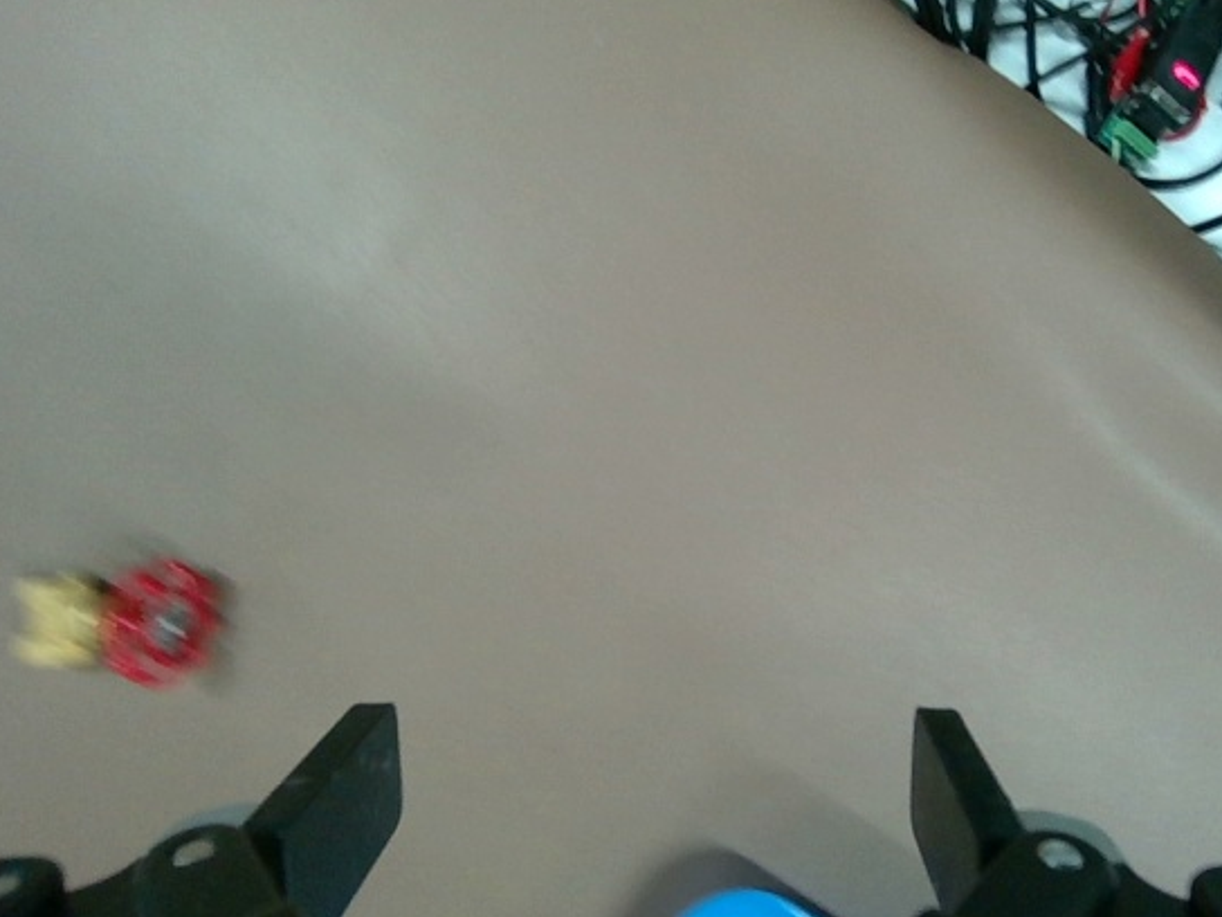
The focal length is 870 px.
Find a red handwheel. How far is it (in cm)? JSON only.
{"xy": [160, 612], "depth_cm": 35.4}
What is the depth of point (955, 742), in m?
0.13
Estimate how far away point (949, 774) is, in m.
0.13
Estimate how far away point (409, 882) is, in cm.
39.4
